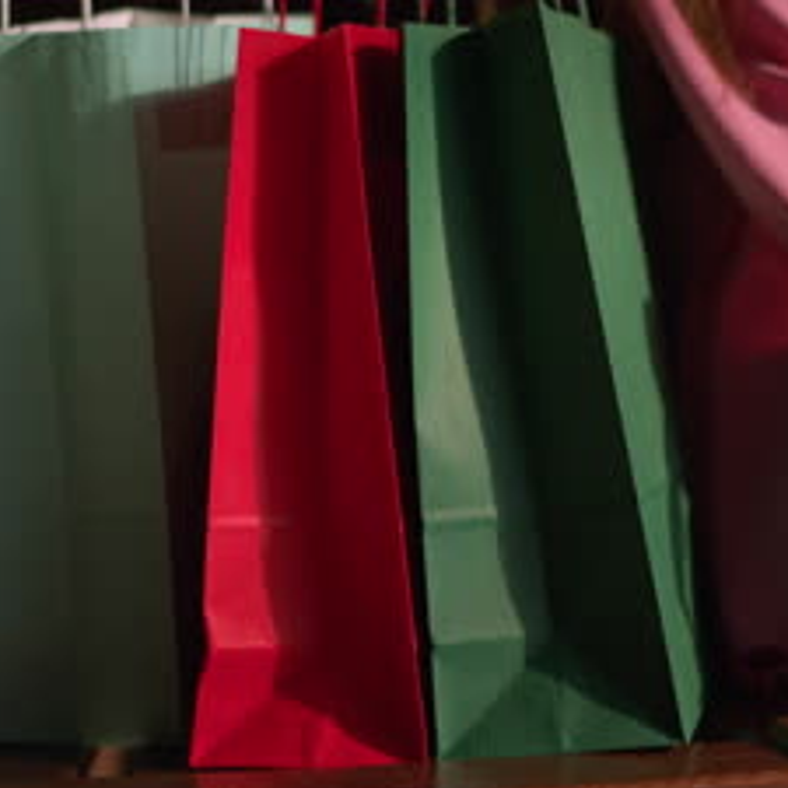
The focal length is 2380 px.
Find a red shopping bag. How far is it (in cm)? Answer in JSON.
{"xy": [309, 418], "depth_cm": 105.6}
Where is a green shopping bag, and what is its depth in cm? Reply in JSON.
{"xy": [75, 362], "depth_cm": 108.0}
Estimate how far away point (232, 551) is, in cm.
104.5
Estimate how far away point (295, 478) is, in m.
1.06
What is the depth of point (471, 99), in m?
1.10
